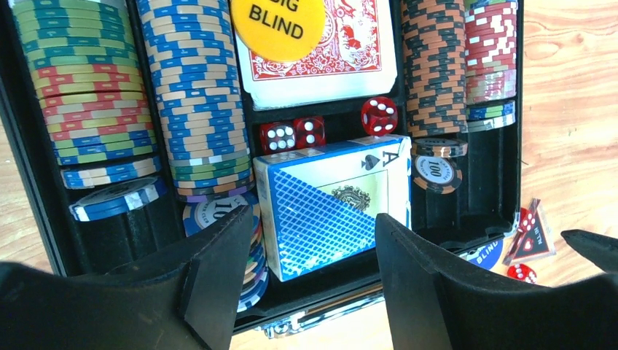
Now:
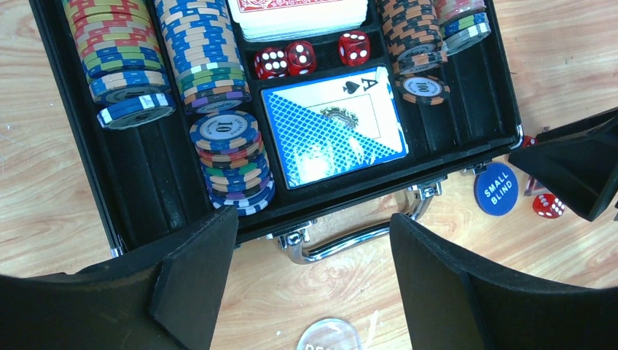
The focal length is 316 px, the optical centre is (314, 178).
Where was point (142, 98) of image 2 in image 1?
[128, 198]
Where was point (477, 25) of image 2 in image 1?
[504, 117]
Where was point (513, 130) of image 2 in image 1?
[511, 217]
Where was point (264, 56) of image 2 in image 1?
[270, 134]
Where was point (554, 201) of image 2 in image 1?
[528, 274]
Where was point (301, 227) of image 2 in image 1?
[290, 318]
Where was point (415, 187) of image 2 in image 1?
hidden
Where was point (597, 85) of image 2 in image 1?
[591, 158]
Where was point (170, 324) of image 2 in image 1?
on the gripper
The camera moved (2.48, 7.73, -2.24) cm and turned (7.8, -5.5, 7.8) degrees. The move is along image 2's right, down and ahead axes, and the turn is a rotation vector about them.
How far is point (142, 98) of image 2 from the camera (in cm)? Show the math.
Same point in image 1: (128, 198)
Lens distortion: small
With the camera's turn undone = (128, 198) rotated by (-7.8, 5.5, -7.8) degrees = (170, 262)
Shift in y = 262 - 98 = 164 px
Pixels from centre = 262 - 178 = 84 px
Depth = (focal length * move down - pixels from centre * move ahead) / shift = (316 * 7.73 - 84 * (-2.24)) / 164 = (2442.68 - (-188.16)) / 164 = 2630.84 / 164 = 16.0 cm
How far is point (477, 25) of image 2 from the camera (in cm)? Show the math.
Same point in image 1: (504, 117)
Lens distortion: small
With the camera's turn undone = (504, 117) rotated by (-7.8, 5.5, -7.8) degrees = (535, 130)
Shift in y = 130 - 25 = 105 px
Pixels from centre = 130 - 178 = -48 px
Depth = (focal length * move down - pixels from centre * move ahead) / shift = (316 * 7.73 - (-48) * (-2.24)) / 105 = (2442.68 - 107.52) / 105 = 2335.16 / 105 = 22.2 cm
